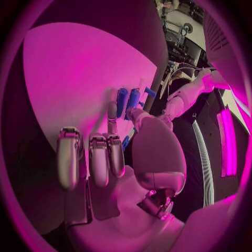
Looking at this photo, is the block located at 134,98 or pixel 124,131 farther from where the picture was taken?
Out of the block located at 134,98 and pixel 124,131, the one further from the camera is pixel 124,131.

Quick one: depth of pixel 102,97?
From the viewpoint of this photo, pixel 102,97 is 10.9 centimetres away.

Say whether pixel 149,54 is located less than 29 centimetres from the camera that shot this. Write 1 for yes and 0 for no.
1

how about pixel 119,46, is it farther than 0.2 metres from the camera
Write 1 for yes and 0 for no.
0

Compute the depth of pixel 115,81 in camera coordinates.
Looking through the camera, pixel 115,81 is about 11.5 centimetres away.

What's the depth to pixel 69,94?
Along the camera's viewing axis, pixel 69,94 is 6.1 centimetres out.

